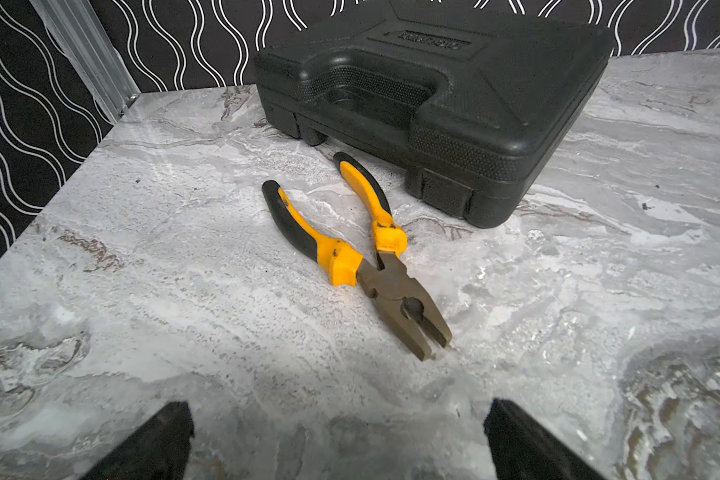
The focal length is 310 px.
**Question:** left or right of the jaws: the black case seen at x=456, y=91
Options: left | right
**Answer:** right

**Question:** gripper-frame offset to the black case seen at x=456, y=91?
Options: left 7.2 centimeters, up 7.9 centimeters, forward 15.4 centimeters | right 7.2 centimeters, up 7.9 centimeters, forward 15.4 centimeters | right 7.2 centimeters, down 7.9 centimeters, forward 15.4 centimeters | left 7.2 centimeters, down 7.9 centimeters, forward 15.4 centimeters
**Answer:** right 7.2 centimeters, up 7.9 centimeters, forward 15.4 centimeters

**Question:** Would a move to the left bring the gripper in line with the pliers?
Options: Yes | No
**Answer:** No

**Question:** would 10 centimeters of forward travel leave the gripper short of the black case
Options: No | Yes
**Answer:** Yes

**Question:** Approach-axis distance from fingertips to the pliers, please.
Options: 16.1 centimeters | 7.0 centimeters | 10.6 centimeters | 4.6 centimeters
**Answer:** 7.0 centimeters

